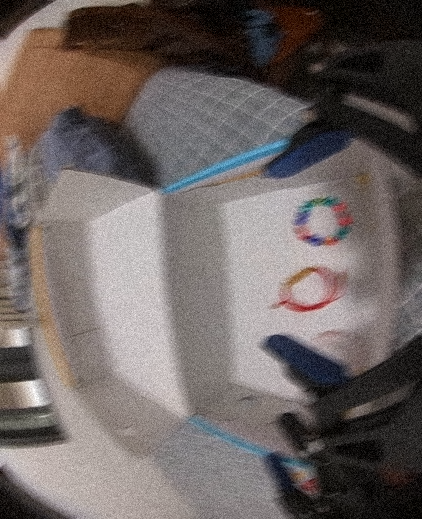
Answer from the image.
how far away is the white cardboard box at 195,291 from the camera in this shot around 26.1cm
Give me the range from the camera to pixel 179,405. around 23.7cm
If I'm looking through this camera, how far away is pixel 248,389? around 29.0cm
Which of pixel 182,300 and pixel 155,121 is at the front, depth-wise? pixel 182,300
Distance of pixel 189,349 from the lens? around 24.7cm
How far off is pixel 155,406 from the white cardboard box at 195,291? around 22.3cm
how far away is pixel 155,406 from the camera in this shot around 25.8cm
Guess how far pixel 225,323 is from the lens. around 30.4cm
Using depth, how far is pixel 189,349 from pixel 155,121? around 51.9cm
